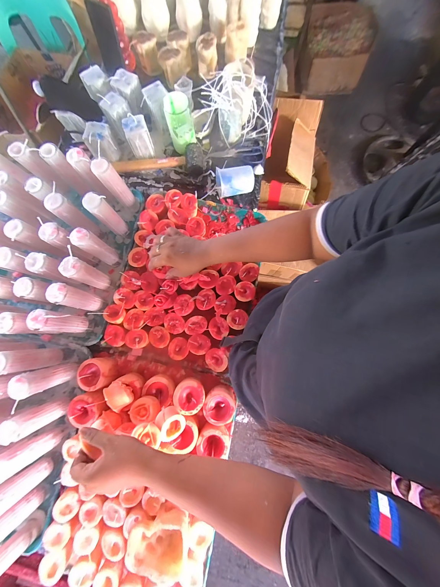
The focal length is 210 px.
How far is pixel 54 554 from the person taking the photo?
42.6 cm

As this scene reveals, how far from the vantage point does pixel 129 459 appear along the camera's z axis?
0.293 metres

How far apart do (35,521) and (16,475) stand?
193 mm

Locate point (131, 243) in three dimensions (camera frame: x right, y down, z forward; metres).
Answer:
(-0.244, -0.138, 0.592)

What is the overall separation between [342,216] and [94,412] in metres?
0.585

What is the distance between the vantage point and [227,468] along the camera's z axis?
0.298 m

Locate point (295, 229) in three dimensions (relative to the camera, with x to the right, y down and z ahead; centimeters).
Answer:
(13.0, -11.1, 37.0)

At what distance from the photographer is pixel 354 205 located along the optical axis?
26.2 cm

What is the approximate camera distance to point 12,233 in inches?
17.05

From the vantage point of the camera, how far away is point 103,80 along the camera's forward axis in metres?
0.576

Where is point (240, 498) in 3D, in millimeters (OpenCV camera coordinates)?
(24, 248, 261)

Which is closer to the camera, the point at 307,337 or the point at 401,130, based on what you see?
the point at 307,337

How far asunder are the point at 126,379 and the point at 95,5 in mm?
907

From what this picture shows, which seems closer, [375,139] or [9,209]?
[9,209]

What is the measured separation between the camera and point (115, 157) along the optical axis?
610 mm

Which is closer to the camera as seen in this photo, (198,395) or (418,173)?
(418,173)

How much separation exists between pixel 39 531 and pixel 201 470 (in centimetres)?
50.7

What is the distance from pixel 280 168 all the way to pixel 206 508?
4.539 feet

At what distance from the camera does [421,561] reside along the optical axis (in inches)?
4.70

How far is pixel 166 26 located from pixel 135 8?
95 mm

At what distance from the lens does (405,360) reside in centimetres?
15.5

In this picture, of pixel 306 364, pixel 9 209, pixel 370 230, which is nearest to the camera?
pixel 306 364

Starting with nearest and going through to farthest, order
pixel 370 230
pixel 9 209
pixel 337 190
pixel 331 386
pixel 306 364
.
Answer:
pixel 331 386, pixel 306 364, pixel 370 230, pixel 9 209, pixel 337 190
